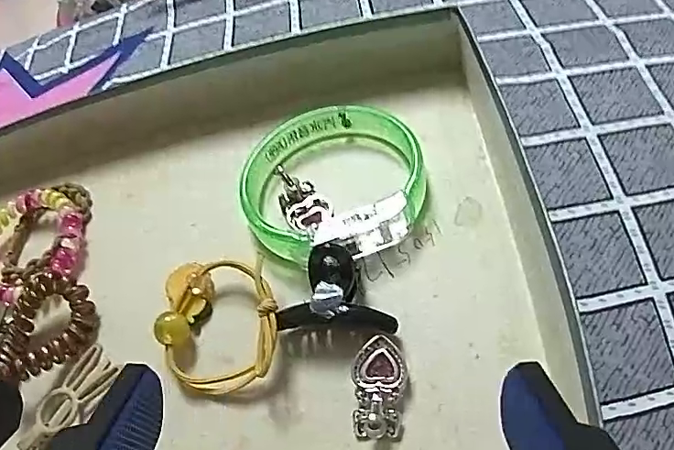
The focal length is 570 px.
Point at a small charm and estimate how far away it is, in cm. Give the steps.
Position in the image: (377, 373)
Edges: (377, 334), (381, 438)
Apparent span = sqrt((381 - 377)**2 + (438 - 334)**2) = 104 px
True span ~ 3.4 cm
Distance from the camera = focal length * true span / apparent span = 570 * 3.4 / 104 = 18.6 cm
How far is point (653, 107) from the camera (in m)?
0.223
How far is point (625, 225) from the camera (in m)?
0.195
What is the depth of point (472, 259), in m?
0.201
